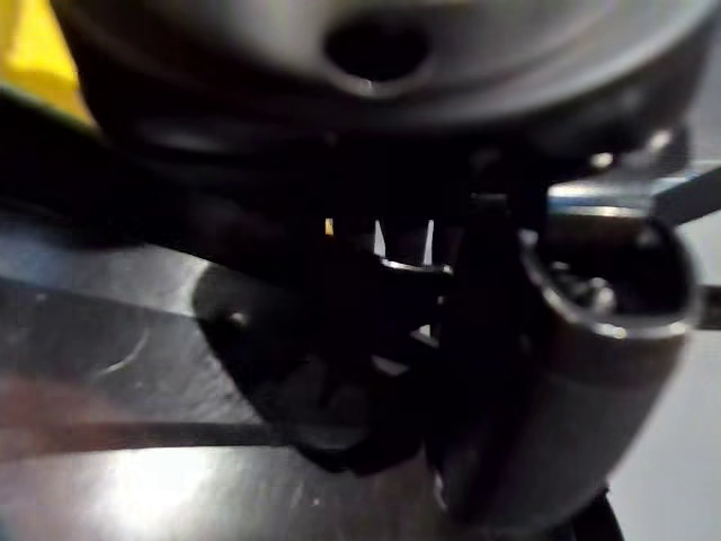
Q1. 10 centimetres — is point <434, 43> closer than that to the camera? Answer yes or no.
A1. Yes

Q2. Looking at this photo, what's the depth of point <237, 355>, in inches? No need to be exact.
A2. 3 inches

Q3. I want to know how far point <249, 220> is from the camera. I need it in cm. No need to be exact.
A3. 9 centimetres

